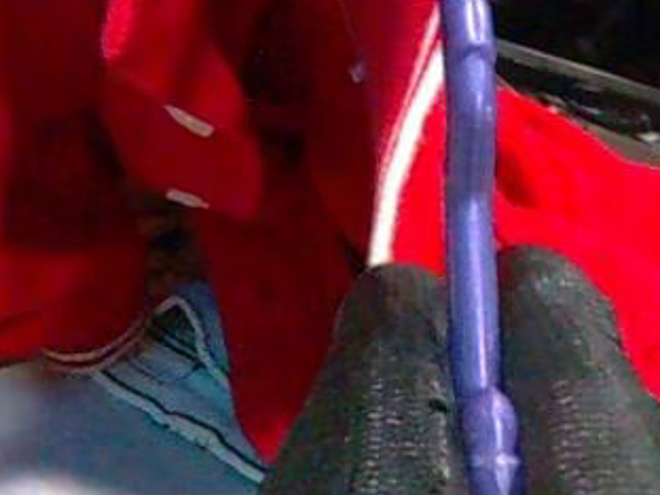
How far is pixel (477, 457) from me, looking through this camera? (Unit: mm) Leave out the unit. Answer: 68
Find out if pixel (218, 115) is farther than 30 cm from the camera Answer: no
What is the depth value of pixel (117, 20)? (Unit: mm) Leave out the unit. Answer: 149
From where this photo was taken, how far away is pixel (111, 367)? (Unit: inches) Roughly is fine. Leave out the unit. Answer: 11
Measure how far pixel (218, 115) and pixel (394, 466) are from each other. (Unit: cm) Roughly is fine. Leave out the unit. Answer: 12
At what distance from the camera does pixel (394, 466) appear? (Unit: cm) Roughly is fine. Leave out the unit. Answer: 6
